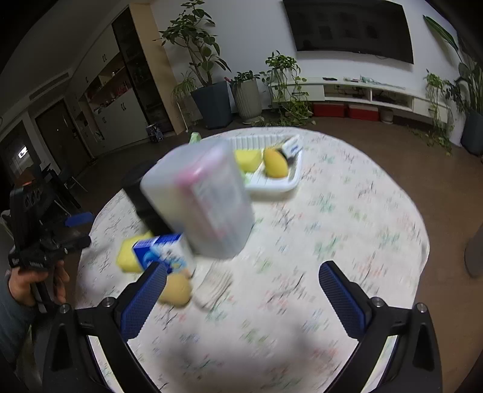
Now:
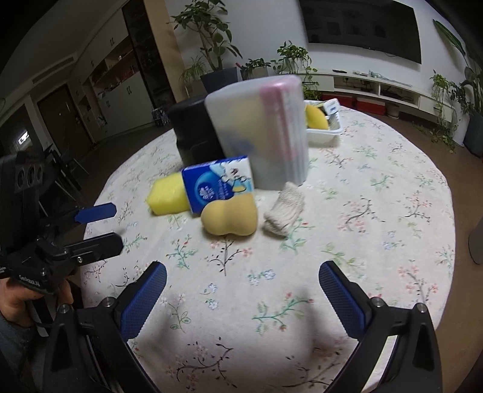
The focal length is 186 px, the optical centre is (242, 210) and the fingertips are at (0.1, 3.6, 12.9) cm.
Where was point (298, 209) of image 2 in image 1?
[221, 287]
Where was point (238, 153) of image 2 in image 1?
[177, 229]
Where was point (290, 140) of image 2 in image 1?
[212, 224]
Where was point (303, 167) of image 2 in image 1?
[238, 239]
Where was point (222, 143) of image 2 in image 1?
[163, 220]
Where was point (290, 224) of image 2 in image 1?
[212, 301]
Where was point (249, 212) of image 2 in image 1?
[179, 289]
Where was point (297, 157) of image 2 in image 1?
[225, 235]
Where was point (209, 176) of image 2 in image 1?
[151, 254]
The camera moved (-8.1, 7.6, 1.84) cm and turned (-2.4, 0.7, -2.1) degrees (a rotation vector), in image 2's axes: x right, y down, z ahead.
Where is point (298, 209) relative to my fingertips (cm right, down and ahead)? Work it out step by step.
Same point in image 1: (221, 287)
Lens distortion: small
Without the rotation = (221, 287) rotated by (2.4, -0.7, 2.1) degrees = (216, 277)
Shift in x = 216 - 298 = -82 px
Pixels from centre = 216 - 242 = -26 px
Depth = (focal length · move right - pixels from centre · move ahead) / shift = (186 · (-8.1) - (-26) · 1.84) / (-82) = (-1506.6 - (-47.84)) / (-82) = -1458.76 / (-82) = 17.8 cm
Right of the camera = (x - centre x) · depth / focal length = (298 - 242) · 17.8 / 186 = 5.4 cm
Down from the camera = (y - centre y) · depth / focal length = (209 - 210) · 17.8 / 186 = -0.1 cm
From the fingertips = (right, down, depth) - fingertips = (5.4, -0.1, 17.8) - (0.1, 3.6, 12.9) = (5.3, -3.7, 4.9) cm
Between the fingers? no
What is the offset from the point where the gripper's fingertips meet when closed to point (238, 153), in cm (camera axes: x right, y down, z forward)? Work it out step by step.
Same point in image 1: (177, 229)
Lens distortion: small
Without the rotation = (177, 229) rotated by (2.4, -0.7, 2.1) degrees = (174, 219)
Shift in y = 219 - 153 = 66 px
Pixels from centre = 219 - 210 = 9 px
Depth = (focal length · move down - pixels from centre · move ahead) / shift = (186 · 7.6 - 9 · 1.84) / 66 = (1413.6 - 16.56) / 66 = 1397.04 / 66 = 21.2 cm
Right of the camera ≈ -0.5 cm
Down from the camera ≈ -6.7 cm
From the fingertips = (right, down, depth) - fingertips = (-0.5, -6.7, 21.2) - (0.1, 3.6, 12.9) = (-0.6, -10.3, 8.3) cm
Between the fingers? no
